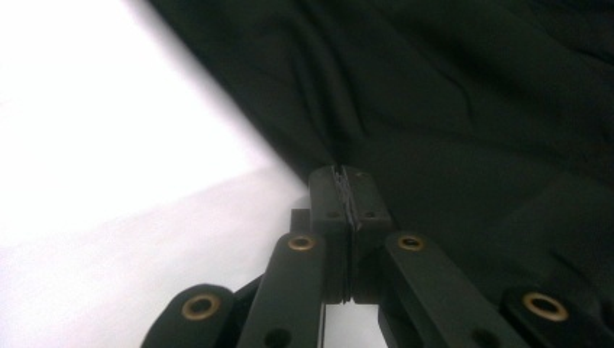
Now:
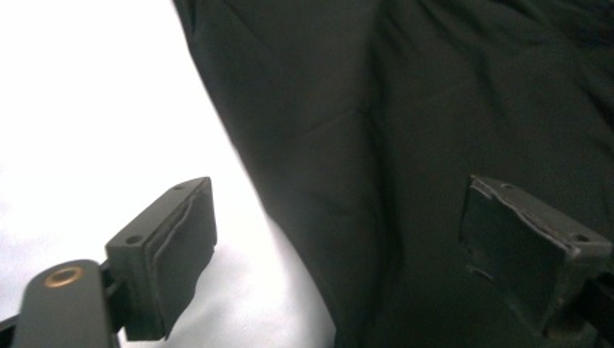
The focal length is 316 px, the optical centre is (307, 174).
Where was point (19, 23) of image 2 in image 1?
out of view
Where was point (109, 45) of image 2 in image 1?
out of view
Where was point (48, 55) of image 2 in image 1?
out of view
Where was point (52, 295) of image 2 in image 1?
on the gripper
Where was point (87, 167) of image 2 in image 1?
out of view
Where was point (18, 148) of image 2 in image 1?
out of view
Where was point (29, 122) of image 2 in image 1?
out of view
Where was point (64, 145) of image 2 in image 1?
out of view
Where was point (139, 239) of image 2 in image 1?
on the gripper
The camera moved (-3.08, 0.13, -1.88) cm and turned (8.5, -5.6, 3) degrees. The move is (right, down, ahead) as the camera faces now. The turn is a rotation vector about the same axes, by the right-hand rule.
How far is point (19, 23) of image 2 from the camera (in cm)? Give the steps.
Same point in image 1: out of view, so can't triangulate
Depth by eye ≈ 13.8 cm
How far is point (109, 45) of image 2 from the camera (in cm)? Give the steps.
Same point in image 1: out of view, so can't triangulate
Depth by eye ≈ 14.2 cm
